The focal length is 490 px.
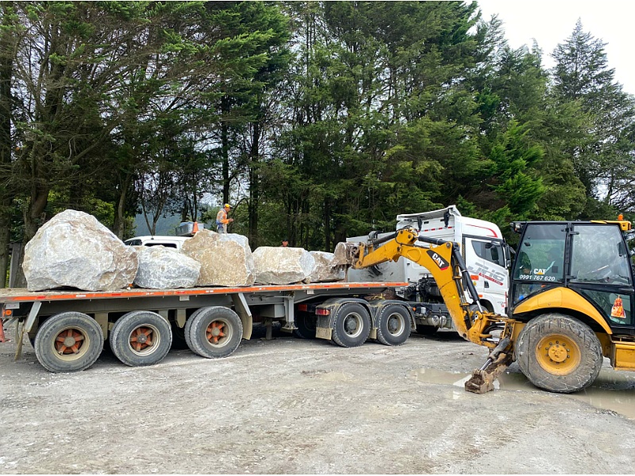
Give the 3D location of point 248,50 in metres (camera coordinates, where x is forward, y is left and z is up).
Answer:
(13.95, 1.96, 5.29)

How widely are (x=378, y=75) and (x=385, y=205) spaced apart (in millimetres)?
5240

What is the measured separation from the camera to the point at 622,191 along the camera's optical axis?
33312mm

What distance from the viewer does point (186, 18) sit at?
14.0 m

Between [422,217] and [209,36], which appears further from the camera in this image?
[209,36]

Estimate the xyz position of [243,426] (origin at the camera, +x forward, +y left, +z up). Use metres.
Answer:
(5.29, 0.79, -2.02)

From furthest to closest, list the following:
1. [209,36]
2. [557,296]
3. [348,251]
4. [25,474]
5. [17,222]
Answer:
[17,222], [209,36], [348,251], [557,296], [25,474]

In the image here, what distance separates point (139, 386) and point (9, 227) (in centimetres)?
1183

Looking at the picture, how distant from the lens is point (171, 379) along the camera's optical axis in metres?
7.47

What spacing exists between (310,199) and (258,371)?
11429mm

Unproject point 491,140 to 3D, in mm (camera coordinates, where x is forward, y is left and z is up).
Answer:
(22312, -7859, 4422)

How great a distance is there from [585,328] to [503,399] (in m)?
1.48

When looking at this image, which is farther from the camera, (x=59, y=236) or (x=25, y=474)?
(x=59, y=236)

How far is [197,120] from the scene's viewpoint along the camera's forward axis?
622 inches

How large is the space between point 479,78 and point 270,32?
13862mm

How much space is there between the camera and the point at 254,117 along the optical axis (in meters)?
16.8

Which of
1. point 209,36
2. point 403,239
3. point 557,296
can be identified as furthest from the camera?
point 209,36

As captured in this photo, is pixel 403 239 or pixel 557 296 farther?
pixel 403 239

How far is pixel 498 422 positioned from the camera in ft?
18.2

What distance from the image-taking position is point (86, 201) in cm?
1805

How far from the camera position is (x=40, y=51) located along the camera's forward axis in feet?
43.6

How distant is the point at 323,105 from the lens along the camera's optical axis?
1941 centimetres

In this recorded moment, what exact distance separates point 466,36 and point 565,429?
21.5 metres
